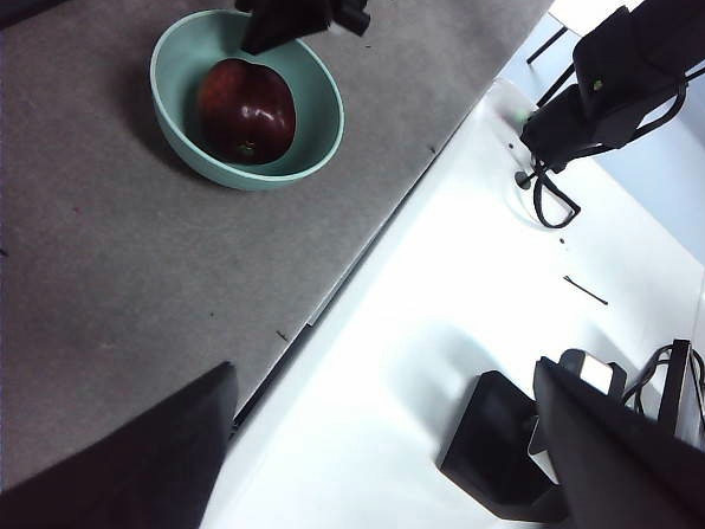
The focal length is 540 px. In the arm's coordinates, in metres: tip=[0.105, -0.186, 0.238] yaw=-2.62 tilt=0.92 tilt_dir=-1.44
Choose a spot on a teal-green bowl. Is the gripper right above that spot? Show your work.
Teal-green bowl: at (204, 38)
Where the gripper would land: (214, 460)
Offset right in the image: about -0.051 m
Offset up in the image: about 0.257 m
Image right, in the arm's axes = (cos(yaw), sin(yaw)) = (cos(-2.62), sin(-2.62)) = (-0.867, -0.498)
Image up, in the arm's axes = (-sin(yaw), cos(yaw)) = (0.498, -0.867)
Move = offset right * image right + offset up * image up = -0.051 * (-0.867, -0.498) + 0.257 * (0.498, -0.867) = (0.172, -0.197) m
Target = tip + move = (0.105, -0.186) + (0.172, -0.197) = (0.277, -0.383) m
Distance to move = sqrt(0.172^2 + (-0.197)^2) = 0.262 m
Lined up (within 0.02 m)? 0.262 >= 0.02, so no
